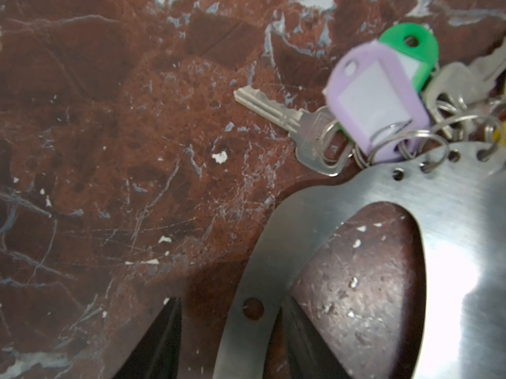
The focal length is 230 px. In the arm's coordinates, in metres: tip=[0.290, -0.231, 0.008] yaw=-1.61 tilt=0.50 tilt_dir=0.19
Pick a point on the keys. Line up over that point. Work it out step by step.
Keys: at (277, 118)
Spot straight below the gripper: (230, 306)
Error right in the image ≈ 0.020 m
Error up in the image ≈ 0.076 m
Image right, in the arm's axes = (cos(yaw), sin(yaw)) = (cos(-1.61), sin(-1.61)) = (-0.039, -0.999)
Image up, in the arm's axes = (-sin(yaw), cos(yaw)) = (0.999, -0.039)
Move = error right × image right + error up × image up = 0.020 × (-0.039, -0.999) + 0.076 × (0.999, -0.039) = (0.075, -0.023) m
Goal = tip + move = (0.290, -0.231) + (0.075, -0.023) = (0.365, -0.254) m
Length of the move = √(0.075² + (-0.023)²) = 0.078 m
Already lined up (within 0.02 m)? 0.078 ≥ 0.02, so no
